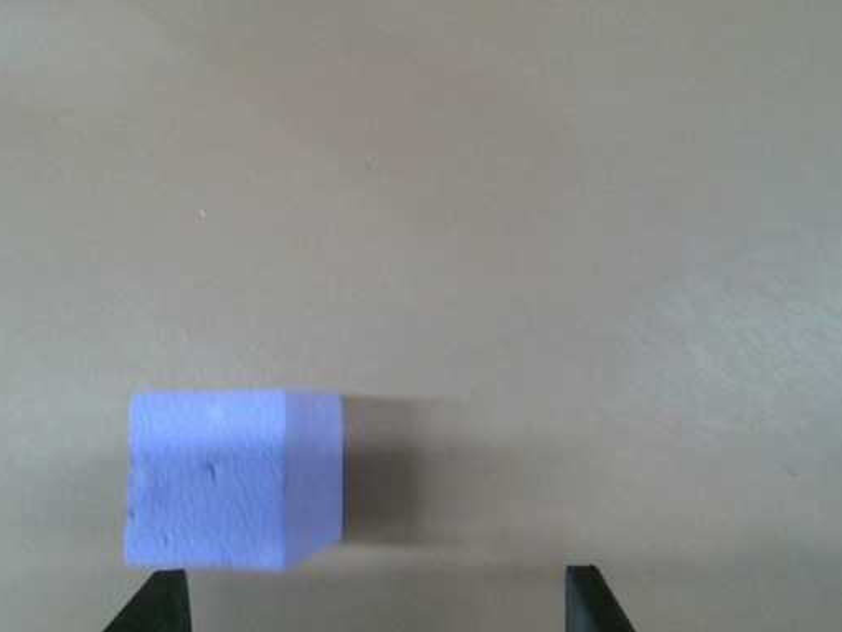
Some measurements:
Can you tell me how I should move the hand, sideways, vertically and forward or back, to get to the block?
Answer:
Left by 5.0cm, up by 0.6cm, forward by 4.8cm
